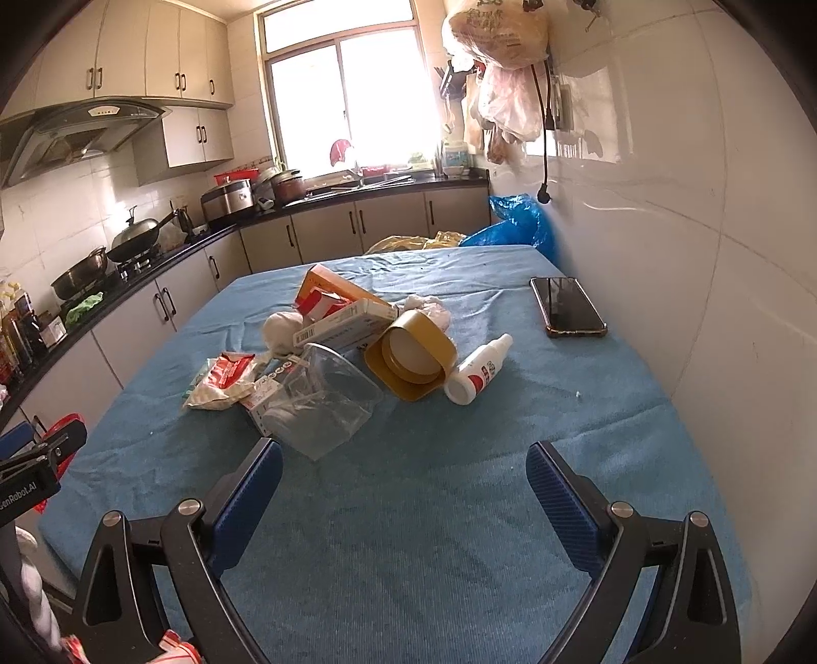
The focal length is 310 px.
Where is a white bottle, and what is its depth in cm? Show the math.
Position in the image: (483, 362)
Edges: (467, 356), (492, 378)
Apparent size = sqrt((492 - 467)^2 + (378 - 356)^2) = 33 px
Physical size: about 3.0 cm
Distance from the camera = focal length * physical size / apparent size = 310 * 3.0 / 33 = 28.2 cm
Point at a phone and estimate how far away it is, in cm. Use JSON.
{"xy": [568, 312], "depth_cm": 35.8}
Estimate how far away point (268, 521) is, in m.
0.187
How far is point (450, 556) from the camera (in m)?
0.158
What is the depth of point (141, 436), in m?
0.262
